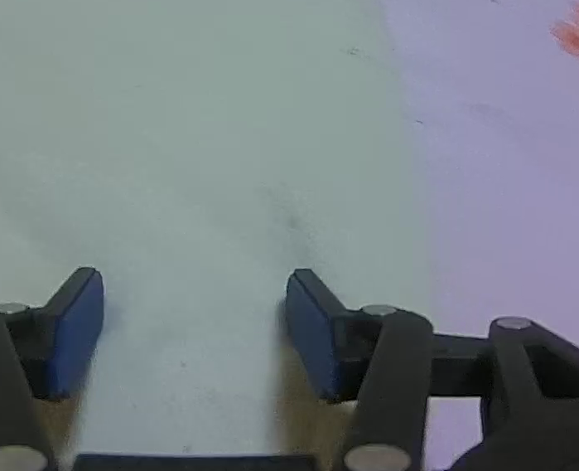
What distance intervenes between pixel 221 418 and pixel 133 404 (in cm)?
2.2

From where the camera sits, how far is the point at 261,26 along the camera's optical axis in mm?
222

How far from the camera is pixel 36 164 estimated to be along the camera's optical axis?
0.573 ft

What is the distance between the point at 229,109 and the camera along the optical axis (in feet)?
0.65

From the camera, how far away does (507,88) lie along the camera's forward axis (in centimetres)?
22.7

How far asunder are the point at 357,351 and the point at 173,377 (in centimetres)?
6.4

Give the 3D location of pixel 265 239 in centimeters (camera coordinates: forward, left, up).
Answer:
(17.6, 0.7, -0.1)

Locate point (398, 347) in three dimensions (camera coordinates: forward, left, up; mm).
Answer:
(93, -17, -17)

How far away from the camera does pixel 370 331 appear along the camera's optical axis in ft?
0.35

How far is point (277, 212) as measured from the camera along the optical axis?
18.1cm

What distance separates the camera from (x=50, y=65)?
19.6cm

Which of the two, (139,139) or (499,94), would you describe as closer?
(139,139)

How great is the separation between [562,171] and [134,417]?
166mm

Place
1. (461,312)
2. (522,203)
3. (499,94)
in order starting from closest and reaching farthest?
(461,312)
(522,203)
(499,94)

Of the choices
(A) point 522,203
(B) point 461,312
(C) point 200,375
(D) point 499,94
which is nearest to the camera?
(C) point 200,375

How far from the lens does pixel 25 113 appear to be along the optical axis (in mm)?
183

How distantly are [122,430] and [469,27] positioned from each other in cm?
20.5

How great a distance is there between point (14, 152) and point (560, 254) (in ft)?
0.59

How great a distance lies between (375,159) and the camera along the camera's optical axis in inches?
7.78

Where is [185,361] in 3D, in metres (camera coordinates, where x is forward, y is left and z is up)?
(0.153, 0.026, -0.032)

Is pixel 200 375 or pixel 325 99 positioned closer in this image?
pixel 200 375

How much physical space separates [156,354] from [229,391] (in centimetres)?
2.1

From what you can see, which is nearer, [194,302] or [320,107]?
[194,302]
